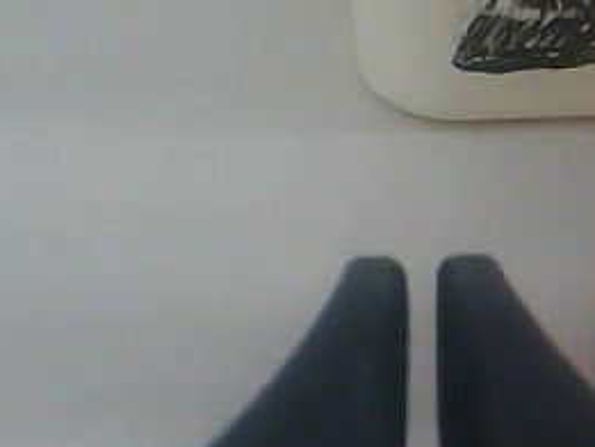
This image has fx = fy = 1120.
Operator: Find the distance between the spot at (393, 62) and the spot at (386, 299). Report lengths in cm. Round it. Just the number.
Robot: 37
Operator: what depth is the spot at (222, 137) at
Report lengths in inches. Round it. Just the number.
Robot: 19
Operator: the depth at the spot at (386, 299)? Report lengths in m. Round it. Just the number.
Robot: 0.11
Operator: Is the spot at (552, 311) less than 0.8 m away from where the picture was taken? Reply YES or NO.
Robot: YES
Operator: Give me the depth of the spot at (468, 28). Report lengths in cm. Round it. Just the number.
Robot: 44
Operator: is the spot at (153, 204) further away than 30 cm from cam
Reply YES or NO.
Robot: YES
